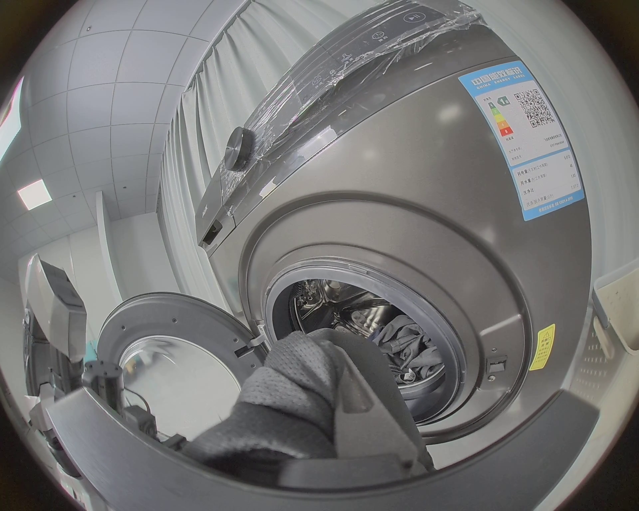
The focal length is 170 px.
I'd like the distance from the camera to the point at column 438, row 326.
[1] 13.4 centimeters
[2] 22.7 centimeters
1
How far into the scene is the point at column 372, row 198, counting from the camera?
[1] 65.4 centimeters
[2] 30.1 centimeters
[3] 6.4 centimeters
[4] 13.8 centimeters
4
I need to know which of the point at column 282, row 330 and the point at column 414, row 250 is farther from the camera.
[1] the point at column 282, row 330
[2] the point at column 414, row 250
1
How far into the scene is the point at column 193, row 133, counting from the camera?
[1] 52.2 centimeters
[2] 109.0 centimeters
2
